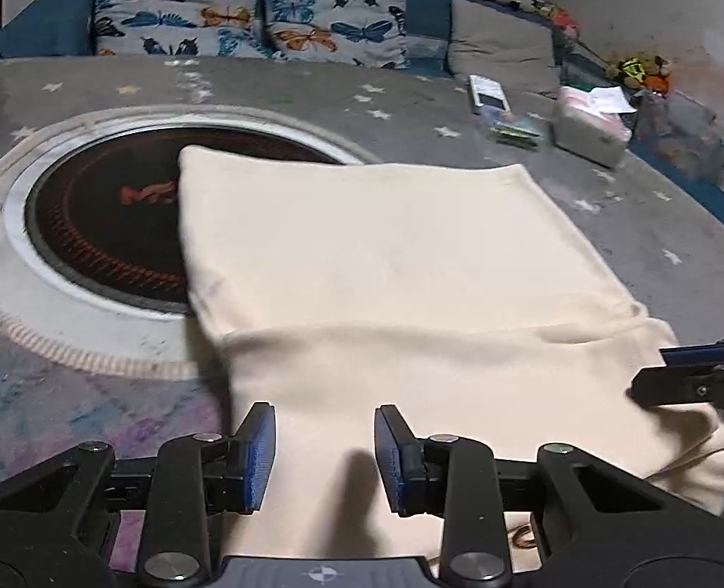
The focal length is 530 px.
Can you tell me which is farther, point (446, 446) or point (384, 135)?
point (384, 135)

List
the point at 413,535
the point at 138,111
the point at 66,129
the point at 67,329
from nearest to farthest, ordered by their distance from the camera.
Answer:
the point at 413,535 → the point at 67,329 → the point at 66,129 → the point at 138,111

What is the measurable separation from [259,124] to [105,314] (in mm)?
263

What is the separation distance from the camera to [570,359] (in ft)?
0.822

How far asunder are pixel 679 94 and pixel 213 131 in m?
2.162

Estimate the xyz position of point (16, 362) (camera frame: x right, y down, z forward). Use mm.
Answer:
(-144, 29, 184)

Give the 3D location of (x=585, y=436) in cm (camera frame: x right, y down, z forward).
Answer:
(10.3, 6.5, 21.8)

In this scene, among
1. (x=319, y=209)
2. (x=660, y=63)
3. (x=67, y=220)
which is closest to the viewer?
(x=67, y=220)

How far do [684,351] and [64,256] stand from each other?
1.080 feet

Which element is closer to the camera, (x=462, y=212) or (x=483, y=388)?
(x=483, y=388)

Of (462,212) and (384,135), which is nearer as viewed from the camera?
(462,212)

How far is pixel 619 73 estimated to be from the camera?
7.122 feet

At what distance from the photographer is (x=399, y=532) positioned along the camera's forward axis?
0.163 metres

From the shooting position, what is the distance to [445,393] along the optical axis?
0.213 meters

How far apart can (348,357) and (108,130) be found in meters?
0.299

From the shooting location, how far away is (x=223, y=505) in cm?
9.3

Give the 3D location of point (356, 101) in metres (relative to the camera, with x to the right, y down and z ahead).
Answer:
(-0.004, -0.203, 0.527)

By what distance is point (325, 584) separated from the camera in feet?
0.184

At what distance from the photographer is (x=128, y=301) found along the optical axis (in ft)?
0.766

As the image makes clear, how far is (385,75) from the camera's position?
0.634 m

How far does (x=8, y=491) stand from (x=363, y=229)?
0.268m

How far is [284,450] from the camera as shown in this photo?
177 mm

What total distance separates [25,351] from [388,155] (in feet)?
1.057
